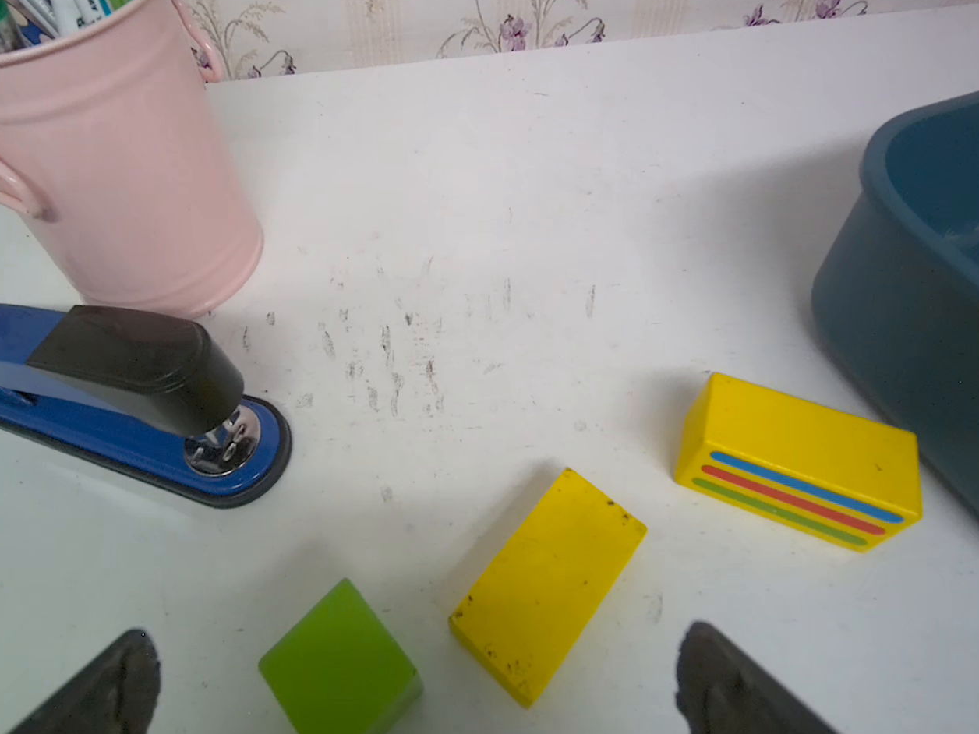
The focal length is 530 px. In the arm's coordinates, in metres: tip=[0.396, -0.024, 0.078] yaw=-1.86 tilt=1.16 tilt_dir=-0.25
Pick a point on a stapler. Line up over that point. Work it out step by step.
Stapler: at (113, 383)
Going straight down, the gripper lands at: (443, 710)
Gap right in the picture ~ -0.089 m
Gap up in the picture ~ 0.069 m
Picture right, in the arm's axes = (cos(yaw), sin(yaw)) = (cos(-1.86), sin(-1.86)) = (-0.285, -0.958)
Picture up, in the arm's axes = (-sin(yaw), cos(yaw)) = (0.958, -0.285)
Move = gap right * picture right + gap up * picture up = -0.089 * (-0.285, -0.958) + 0.069 * (0.958, -0.285) = (0.091, 0.066) m
Goal = tip + move = (0.396, -0.024) + (0.091, 0.066) = (0.487, 0.042) m
Distance to move = sqrt(0.091**2 + 0.066**2) = 0.112 m
Lined up before moving (within 0.02 m)? 0.112 >= 0.02, so no
